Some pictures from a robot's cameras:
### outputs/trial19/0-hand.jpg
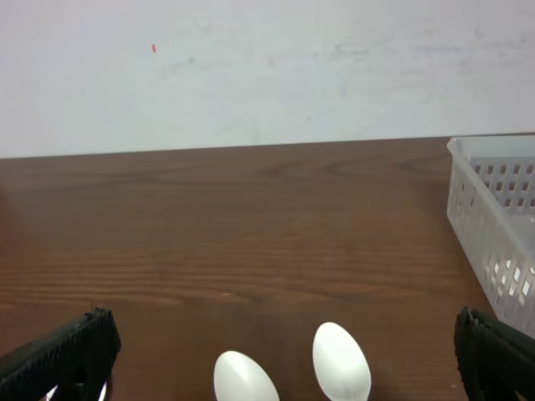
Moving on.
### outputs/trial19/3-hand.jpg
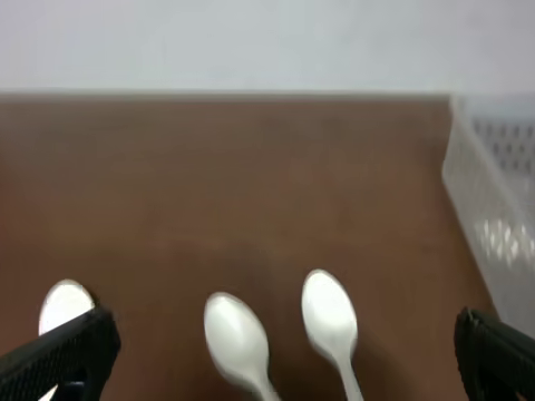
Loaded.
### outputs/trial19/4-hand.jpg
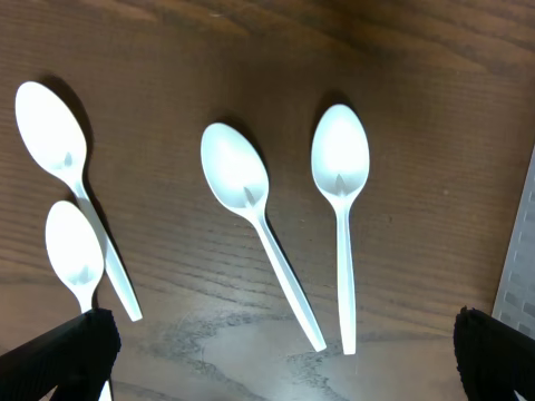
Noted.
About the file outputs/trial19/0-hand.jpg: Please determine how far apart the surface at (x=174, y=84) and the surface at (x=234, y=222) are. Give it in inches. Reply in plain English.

The distance from the surface at (x=174, y=84) to the surface at (x=234, y=222) is 10.6in.

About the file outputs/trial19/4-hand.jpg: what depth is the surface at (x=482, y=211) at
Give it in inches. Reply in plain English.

Relative to the camera, the surface at (x=482, y=211) sits at a depth of 9.4in.

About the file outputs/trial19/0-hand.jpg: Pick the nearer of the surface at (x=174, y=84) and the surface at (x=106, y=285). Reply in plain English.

Of the surface at (x=174, y=84) and the surface at (x=106, y=285), the camera is closer to the surface at (x=106, y=285).

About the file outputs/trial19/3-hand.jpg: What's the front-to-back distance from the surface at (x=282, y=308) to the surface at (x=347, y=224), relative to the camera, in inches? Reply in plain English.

The extra depth of the surface at (x=347, y=224) over the surface at (x=282, y=308) is 2.8in.

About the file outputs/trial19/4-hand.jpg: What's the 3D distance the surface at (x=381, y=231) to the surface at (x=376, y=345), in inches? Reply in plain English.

As the crow flies, the surface at (x=381, y=231) to the surface at (x=376, y=345) is 3.2in.

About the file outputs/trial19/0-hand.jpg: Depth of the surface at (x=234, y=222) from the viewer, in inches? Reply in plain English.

From where the picture was taken, the surface at (x=234, y=222) is about 17.0in away.

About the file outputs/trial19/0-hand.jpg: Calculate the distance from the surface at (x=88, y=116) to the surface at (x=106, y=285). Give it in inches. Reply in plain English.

Measured in 3D, the distance from the surface at (x=88, y=116) to the surface at (x=106, y=285) is 14.3in.

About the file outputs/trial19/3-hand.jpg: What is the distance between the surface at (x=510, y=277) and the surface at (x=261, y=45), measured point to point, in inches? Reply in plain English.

The Euclidean distance from the surface at (x=510, y=277) to the surface at (x=261, y=45) measures 17.8in.

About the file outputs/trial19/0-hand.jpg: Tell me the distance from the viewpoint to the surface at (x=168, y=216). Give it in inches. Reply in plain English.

The surface at (x=168, y=216) is at a depth of 17.9in.

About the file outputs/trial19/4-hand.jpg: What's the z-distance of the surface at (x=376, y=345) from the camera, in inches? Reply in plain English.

From the lens, the surface at (x=376, y=345) is about 9.7in away.

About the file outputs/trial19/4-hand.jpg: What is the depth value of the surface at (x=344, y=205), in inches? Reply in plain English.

Seen from the camera, the surface at (x=344, y=205) lies at a depth of 9.4in.

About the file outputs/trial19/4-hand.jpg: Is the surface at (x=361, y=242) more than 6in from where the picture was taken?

Yes.

